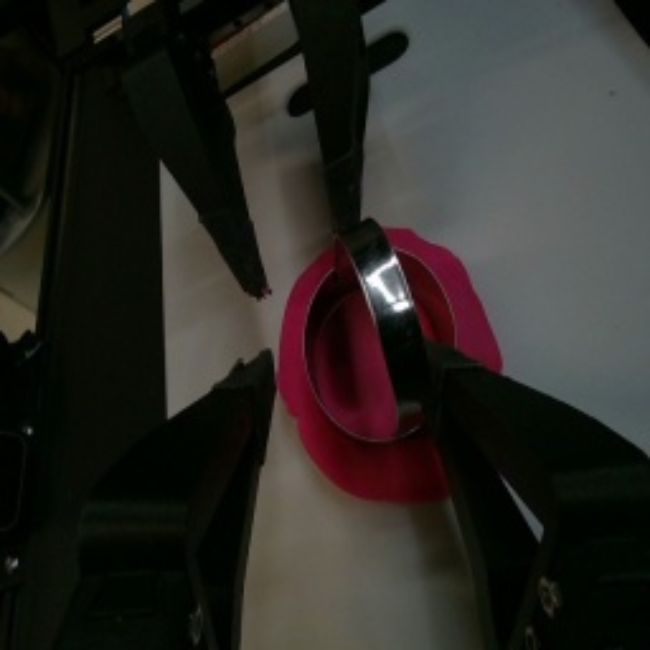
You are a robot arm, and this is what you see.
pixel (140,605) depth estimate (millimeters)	67
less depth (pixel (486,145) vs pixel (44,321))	pixel (486,145)
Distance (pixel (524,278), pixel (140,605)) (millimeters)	157
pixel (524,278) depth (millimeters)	163
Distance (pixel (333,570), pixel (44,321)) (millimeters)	206
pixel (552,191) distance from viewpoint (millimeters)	169
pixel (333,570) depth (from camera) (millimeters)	154
